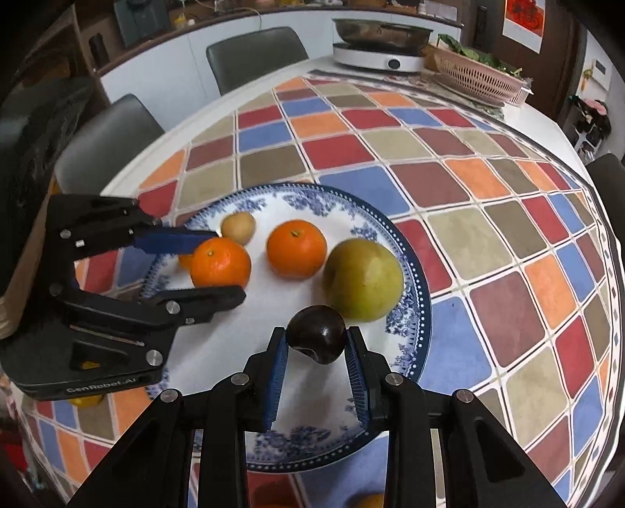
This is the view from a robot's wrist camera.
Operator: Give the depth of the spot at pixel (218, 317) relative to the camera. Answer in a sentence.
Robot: As far as I can tell, the spot at pixel (218, 317) is 158 mm from the camera.
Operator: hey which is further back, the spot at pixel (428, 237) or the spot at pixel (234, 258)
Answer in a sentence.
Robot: For the spot at pixel (428, 237) versus the spot at pixel (234, 258), the deeper object is the spot at pixel (428, 237).
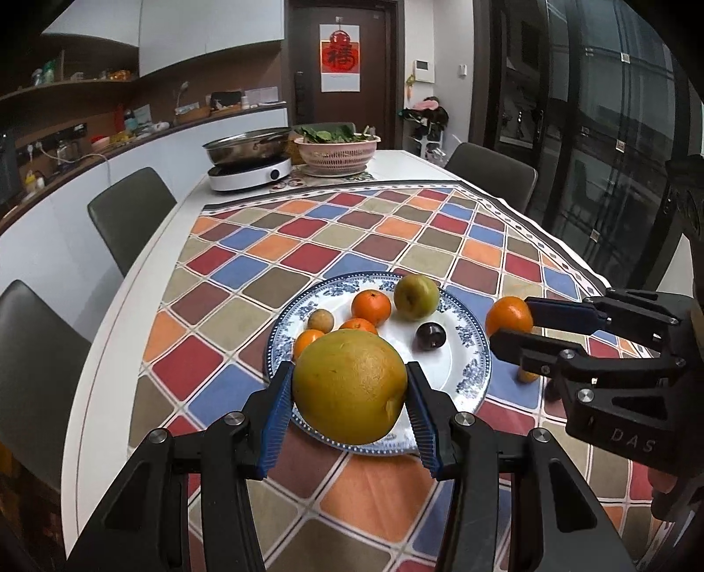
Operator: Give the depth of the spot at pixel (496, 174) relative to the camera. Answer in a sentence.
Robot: As far as I can tell, the spot at pixel (496, 174) is 670 mm from the camera.
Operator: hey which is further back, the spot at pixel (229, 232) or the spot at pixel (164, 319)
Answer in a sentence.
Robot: For the spot at pixel (229, 232) versus the spot at pixel (164, 319), the deeper object is the spot at pixel (229, 232).
